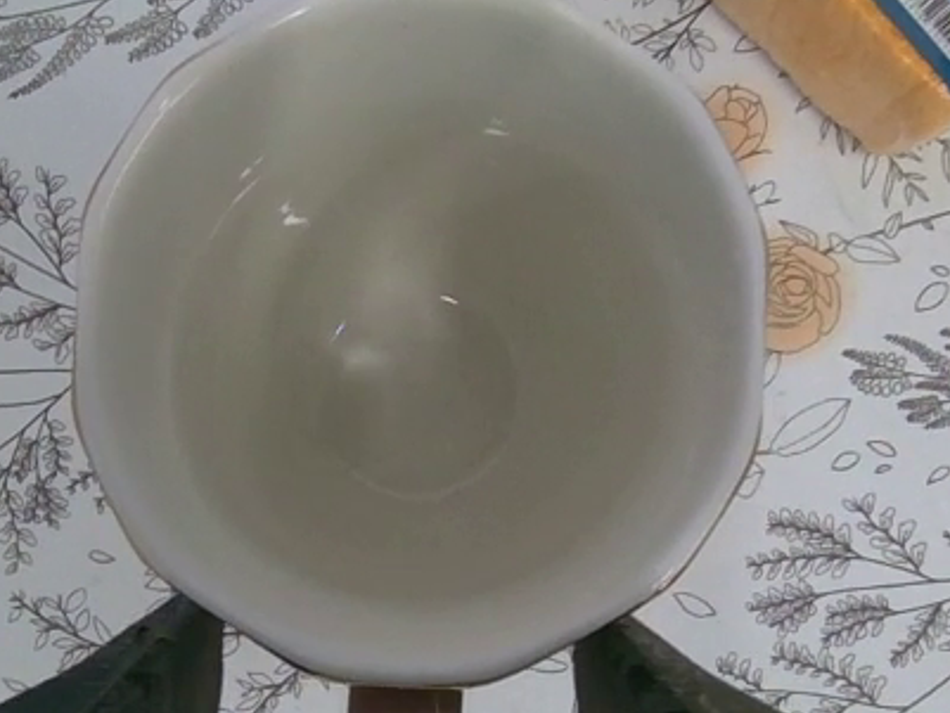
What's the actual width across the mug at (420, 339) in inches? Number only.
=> 3.2
